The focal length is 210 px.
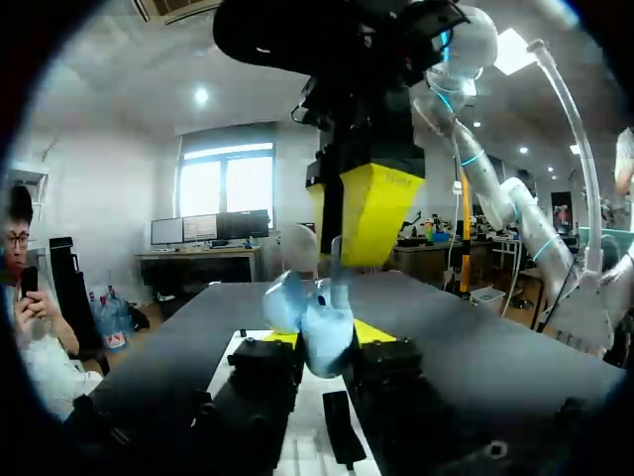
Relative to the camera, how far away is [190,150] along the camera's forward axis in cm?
241.4

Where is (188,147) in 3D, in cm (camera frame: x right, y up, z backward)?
(-207.2, 143.5, -239.9)

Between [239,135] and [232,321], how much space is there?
2949 millimetres

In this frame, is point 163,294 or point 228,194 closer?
point 163,294

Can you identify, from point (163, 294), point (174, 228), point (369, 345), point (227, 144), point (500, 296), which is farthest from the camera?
point (227, 144)

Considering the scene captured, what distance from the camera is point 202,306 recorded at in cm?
43.0

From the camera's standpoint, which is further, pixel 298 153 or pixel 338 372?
pixel 298 153

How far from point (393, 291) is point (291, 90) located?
2.591 meters

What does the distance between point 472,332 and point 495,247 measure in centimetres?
283.1

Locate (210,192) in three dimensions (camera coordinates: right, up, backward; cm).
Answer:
(-165.5, 71.0, -259.8)

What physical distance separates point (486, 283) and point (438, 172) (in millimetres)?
1929

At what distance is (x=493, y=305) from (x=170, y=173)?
13.448 feet

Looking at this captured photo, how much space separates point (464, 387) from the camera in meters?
0.149

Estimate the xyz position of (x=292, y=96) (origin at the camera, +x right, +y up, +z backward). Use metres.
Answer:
(-0.428, 1.860, -2.166)

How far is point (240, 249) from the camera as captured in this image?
2004 millimetres

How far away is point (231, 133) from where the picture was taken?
8.206 ft

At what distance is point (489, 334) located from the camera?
23.6 cm

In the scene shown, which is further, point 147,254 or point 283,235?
point 147,254

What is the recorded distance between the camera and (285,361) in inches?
2.62

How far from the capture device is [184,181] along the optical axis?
250.1 centimetres

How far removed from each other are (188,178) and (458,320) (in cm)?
335.9

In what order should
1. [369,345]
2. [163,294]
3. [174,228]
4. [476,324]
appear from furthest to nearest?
[174,228], [163,294], [476,324], [369,345]

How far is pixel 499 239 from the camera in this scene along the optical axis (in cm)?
184.7
